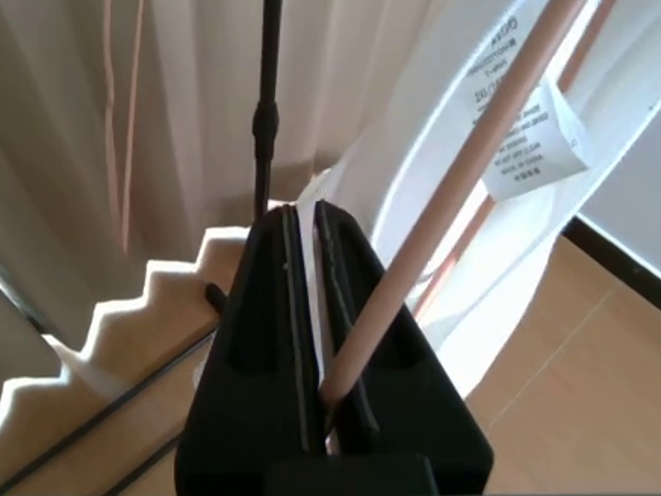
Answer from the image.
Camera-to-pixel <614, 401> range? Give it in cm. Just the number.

134

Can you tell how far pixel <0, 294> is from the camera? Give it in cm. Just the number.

82

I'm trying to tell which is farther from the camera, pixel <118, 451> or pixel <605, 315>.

pixel <605, 315>

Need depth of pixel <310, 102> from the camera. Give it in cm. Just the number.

109

